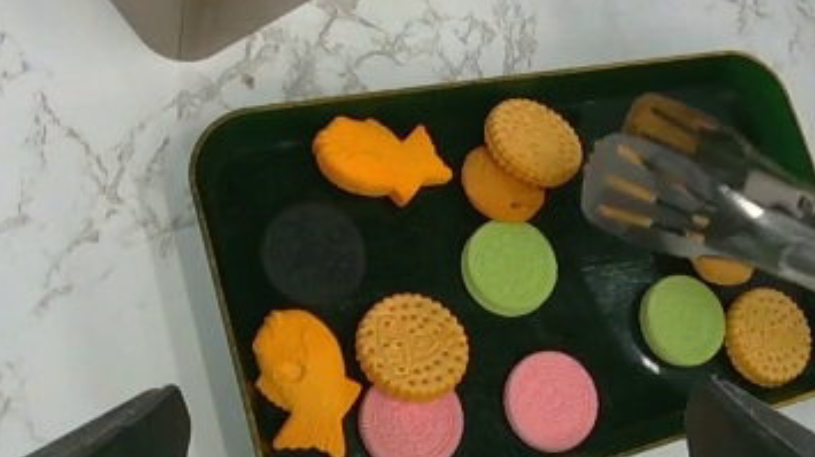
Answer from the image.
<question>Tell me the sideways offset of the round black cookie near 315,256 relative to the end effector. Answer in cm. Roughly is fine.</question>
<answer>It's 5 cm left.</answer>
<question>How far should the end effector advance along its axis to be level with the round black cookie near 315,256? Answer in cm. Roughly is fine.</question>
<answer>About 17 cm along the axis.</answer>
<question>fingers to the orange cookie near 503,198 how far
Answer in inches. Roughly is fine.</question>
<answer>About 11 in from the orange cookie near 503,198.</answer>
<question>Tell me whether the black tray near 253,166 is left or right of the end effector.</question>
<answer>Easy: left.</answer>
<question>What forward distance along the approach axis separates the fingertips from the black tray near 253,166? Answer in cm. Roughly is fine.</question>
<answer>Roughly 21 cm ahead of the tips.</answer>
